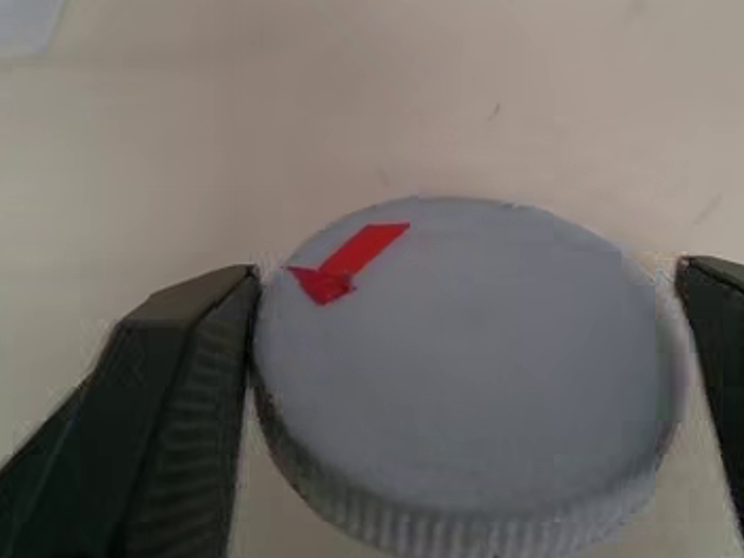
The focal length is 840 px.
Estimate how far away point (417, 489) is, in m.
0.08
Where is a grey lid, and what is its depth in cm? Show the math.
Location: (472, 408)
Edges: (257, 350), (677, 416)
Size in pixels = √((677 - 257)² + (416 - 350)²) = 425 px
Actual size ≈ 4.5 cm
Distance from the camera = focal length × actual size / size in pixels = 840 × 4.5 / 425 = 8.9 cm
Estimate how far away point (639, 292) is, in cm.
9.7
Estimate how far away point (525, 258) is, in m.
0.10
